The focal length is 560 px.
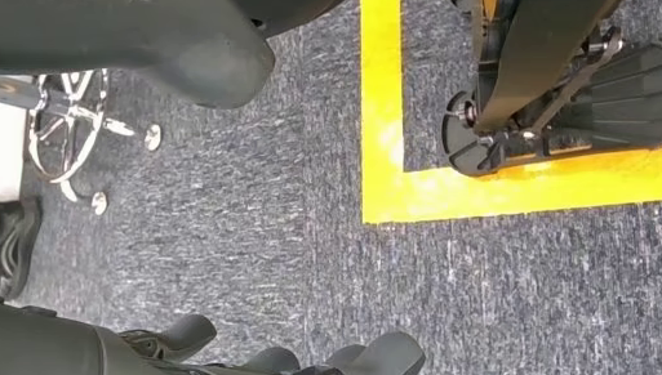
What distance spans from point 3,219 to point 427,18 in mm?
1036

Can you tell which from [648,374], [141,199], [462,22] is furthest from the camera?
[141,199]

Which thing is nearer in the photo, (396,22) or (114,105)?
(396,22)

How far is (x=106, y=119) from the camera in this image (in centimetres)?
108.8

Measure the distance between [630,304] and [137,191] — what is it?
0.844m

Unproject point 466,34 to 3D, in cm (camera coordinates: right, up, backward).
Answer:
(14.7, 16.8, -64.2)

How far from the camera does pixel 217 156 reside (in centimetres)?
89.6

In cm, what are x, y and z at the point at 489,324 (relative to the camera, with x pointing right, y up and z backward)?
(15.6, -13.6, -56.3)

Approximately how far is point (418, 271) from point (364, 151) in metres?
0.168

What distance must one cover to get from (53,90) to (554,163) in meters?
0.951

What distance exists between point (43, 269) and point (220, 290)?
2.300 feet

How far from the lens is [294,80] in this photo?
2.643 feet

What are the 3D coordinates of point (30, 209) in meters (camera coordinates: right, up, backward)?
(-0.715, -0.051, -1.248)

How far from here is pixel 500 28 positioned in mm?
322

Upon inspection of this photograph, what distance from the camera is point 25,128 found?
48.80 inches

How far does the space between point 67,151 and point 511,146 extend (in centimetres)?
96.0

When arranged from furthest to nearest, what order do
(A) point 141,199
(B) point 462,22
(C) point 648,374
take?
(A) point 141,199
(B) point 462,22
(C) point 648,374

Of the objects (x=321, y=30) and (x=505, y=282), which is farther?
(x=321, y=30)

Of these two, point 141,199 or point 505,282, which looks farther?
point 141,199

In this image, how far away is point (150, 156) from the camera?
3.390 feet

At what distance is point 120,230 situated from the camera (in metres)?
1.066

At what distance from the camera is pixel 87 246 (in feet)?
3.767

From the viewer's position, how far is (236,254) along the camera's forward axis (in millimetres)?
825
